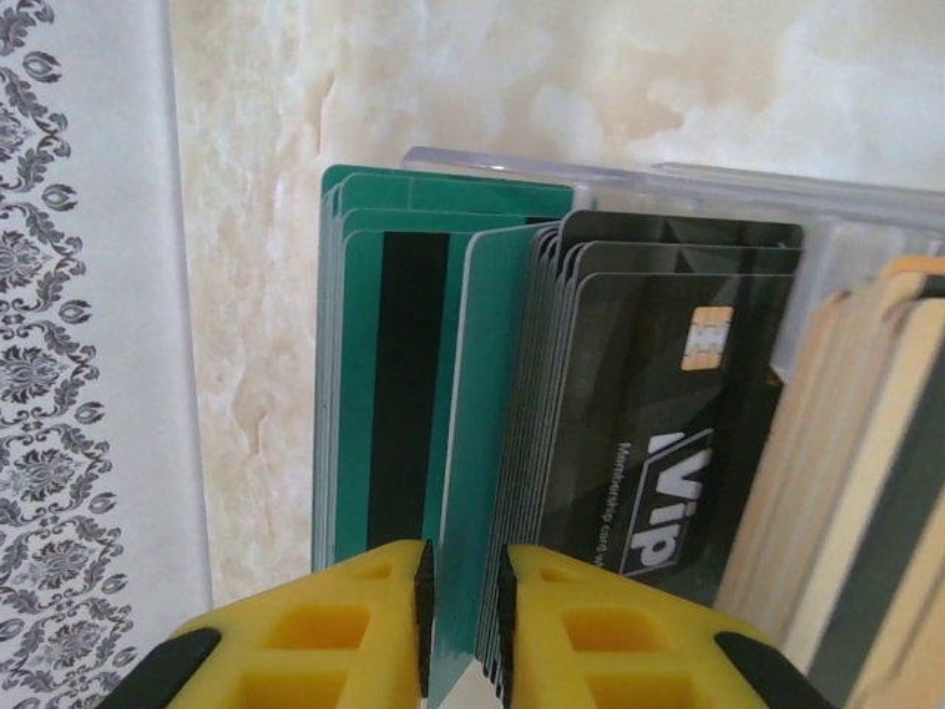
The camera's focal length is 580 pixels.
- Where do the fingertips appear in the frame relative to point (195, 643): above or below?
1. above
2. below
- 1
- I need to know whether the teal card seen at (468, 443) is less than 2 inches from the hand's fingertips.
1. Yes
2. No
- 1
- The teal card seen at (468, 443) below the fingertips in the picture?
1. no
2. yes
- 1
